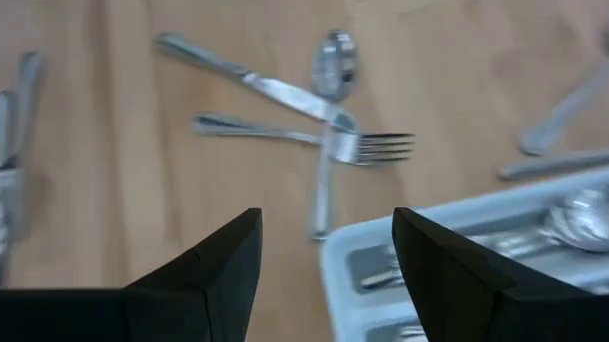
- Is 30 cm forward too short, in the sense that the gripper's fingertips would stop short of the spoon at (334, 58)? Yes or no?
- no
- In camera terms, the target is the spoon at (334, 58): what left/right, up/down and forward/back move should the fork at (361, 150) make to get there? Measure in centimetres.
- 2.2 cm to the left, 7.9 cm up, 0.7 cm forward
